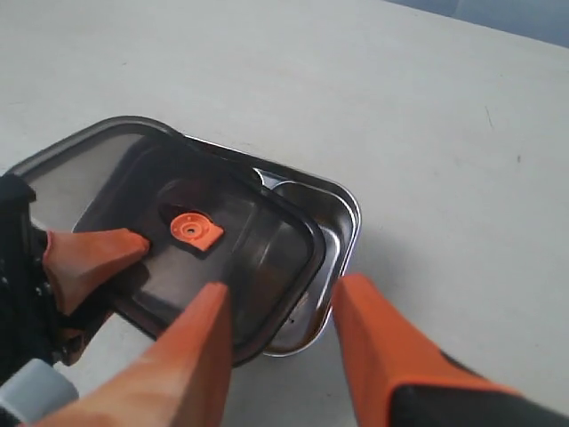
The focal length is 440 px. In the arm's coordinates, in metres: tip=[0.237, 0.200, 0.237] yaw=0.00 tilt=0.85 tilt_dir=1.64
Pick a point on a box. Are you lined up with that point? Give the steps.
Box: at (343, 221)
Spot straight below the gripper: (299, 392)
Error right in the picture ≈ 0.040 m
Error up in the picture ≈ 0.135 m
Picture right, in the arm's axes = (cos(yaw), sin(yaw)) = (cos(0.00), sin(0.00)) = (1.000, 0.000)
Picture up, in the arm's axes = (-sin(yaw), cos(yaw)) = (0.000, 1.000)
Move = error right × picture right + error up × picture up = 0.040 × (1.000, 0.000) + 0.135 × (0.000, 1.000) = (0.040, 0.135) m
New position = tip + move = (0.237, 0.200) + (0.040, 0.135) = (0.277, 0.335) m
Distance to move = √(0.040² + 0.135²) = 0.141 m
Lined up (within 0.02 m)? 0.141 ≥ 0.02, so no
